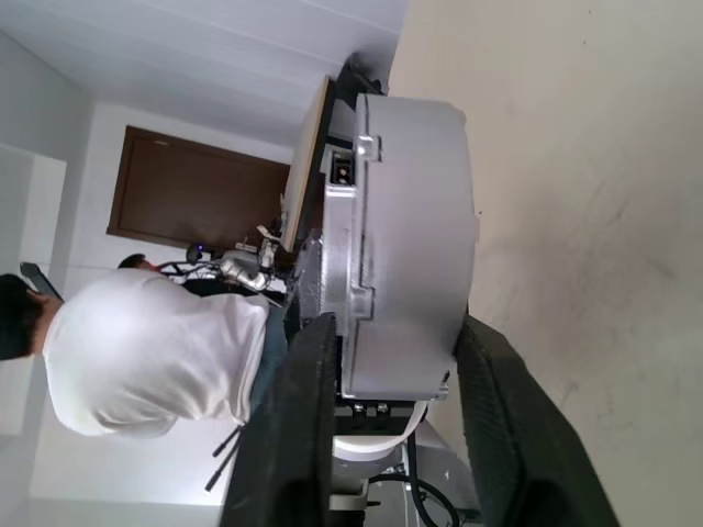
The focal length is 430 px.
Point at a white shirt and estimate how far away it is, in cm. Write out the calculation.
Position in the image: (143, 354)
Edge pixels: (45, 343), (255, 372)
Size in the image = sqrt((255 - 45)^2 + (372 - 343)^2) = 212 px
Actual size ≈ 50.3 cm
Depth = focal length * actual size / size in the image = 430 * 50.3 / 212 = 102.0 cm
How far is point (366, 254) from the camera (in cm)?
8.7
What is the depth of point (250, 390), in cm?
113.1
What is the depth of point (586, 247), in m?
0.201
